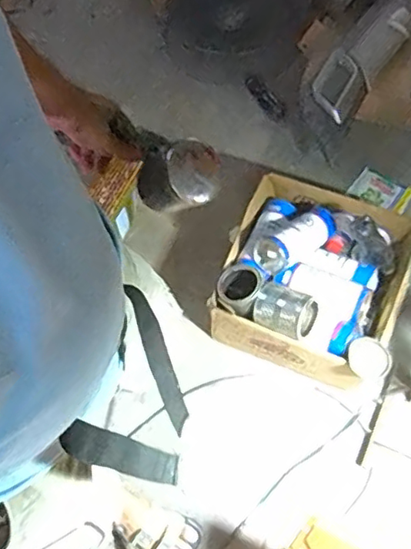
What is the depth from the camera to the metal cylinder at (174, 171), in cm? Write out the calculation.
Opposite edges: (137, 175), (221, 175)
Physical size parallel to the image plane ≈ 10.4 cm
Size in pixels = 221 - 137 = 84 px
Focal length ≈ 570 px
Depth = focal length * physical size / size in pixels = 570 * 10.4 / 84 = 70.6 cm
